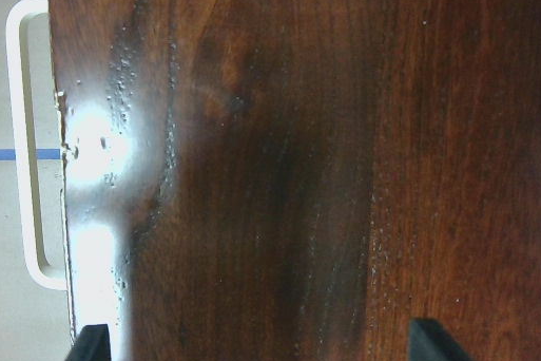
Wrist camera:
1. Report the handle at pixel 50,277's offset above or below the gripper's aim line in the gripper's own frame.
down by 2.9 cm
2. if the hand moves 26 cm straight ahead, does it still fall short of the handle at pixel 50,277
no
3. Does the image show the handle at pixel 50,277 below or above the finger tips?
above
